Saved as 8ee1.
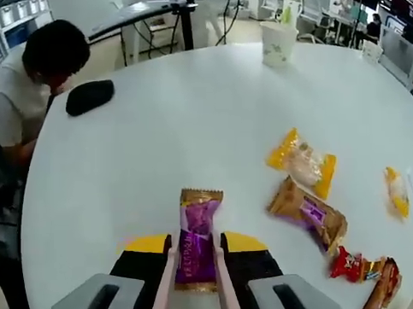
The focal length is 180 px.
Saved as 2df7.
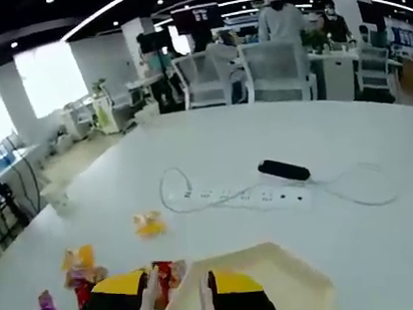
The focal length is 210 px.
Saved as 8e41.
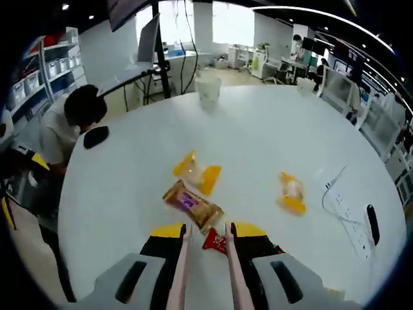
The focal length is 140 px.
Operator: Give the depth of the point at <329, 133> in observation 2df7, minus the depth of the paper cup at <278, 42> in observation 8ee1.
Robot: 27.7 cm
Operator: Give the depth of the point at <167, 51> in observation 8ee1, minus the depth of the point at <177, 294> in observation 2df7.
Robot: 190.3 cm
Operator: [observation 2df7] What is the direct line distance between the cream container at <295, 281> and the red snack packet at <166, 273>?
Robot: 18.7 cm
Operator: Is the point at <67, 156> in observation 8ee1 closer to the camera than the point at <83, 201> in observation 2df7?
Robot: Yes
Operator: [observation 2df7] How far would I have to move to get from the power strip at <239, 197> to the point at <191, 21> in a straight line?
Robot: 260.8 cm
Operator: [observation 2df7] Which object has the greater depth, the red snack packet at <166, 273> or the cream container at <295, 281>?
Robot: The red snack packet
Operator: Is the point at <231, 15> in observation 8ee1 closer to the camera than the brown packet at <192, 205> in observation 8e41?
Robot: No
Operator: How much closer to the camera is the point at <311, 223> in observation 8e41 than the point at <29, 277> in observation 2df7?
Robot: 12.9 cm
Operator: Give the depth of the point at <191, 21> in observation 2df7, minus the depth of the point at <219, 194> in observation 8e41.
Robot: 209.9 cm
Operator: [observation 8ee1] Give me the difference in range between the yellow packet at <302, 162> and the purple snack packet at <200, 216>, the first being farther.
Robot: 2.5 cm
